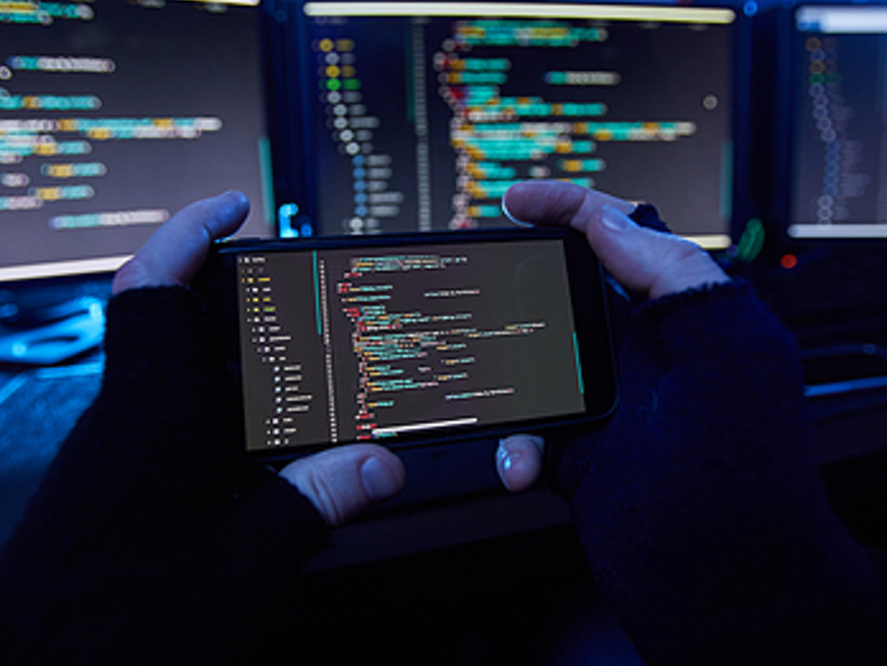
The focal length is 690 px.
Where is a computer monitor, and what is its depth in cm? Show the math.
Position in the image: (513, 108)
Edge pixels: (304, 108), (732, 108)
Size in the image = 732 − 304 = 428 px
Physical size ≈ 52.0 cm
Depth = focal length × physical size / size in the image = 690 × 52.0 / 428 = 83.8 cm
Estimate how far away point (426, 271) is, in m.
0.551
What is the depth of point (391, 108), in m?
0.812
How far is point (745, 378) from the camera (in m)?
0.470
